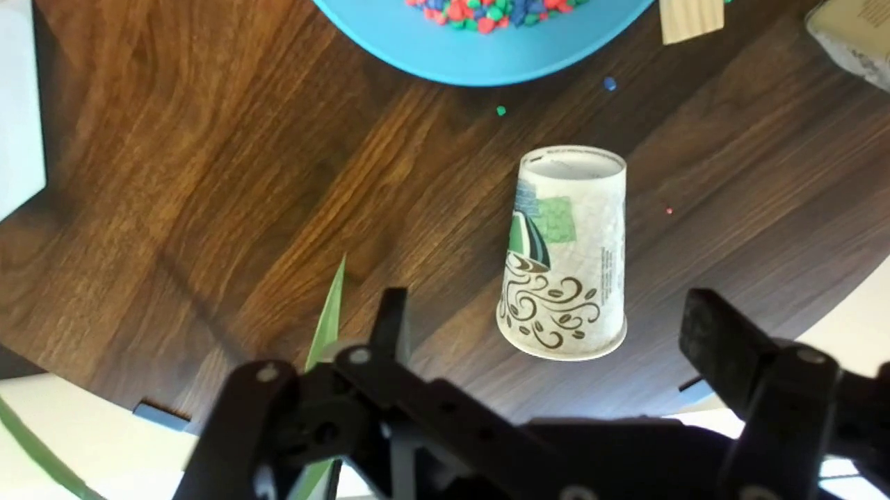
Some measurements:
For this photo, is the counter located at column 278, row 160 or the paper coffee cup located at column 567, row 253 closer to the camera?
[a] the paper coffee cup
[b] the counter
[a] the paper coffee cup
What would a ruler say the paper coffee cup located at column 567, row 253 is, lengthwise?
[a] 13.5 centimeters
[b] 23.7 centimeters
[a] 13.5 centimeters
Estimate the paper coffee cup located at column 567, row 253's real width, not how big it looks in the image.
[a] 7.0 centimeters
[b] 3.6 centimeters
[a] 7.0 centimeters
